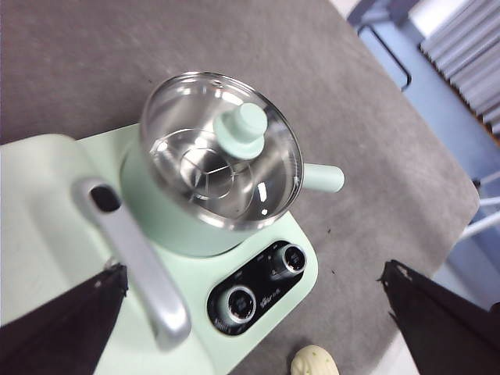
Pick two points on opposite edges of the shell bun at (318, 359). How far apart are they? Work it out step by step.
Real span ≈ 4.8 cm
Edges: (292, 359), (333, 359)
Apparent span = 333 - 292 = 41 px
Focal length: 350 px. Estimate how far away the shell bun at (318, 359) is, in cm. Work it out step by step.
Depth = focal length · real span / apparent span = 350 · 4.8 / 41 = 41.0 cm
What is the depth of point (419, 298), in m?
0.097
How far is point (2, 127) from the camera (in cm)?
37.2
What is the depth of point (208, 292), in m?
0.341
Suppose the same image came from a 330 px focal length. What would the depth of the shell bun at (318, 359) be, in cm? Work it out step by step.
Depth = focal length · real span / apparent span = 330 · 4.8 / 41 = 38.6 cm
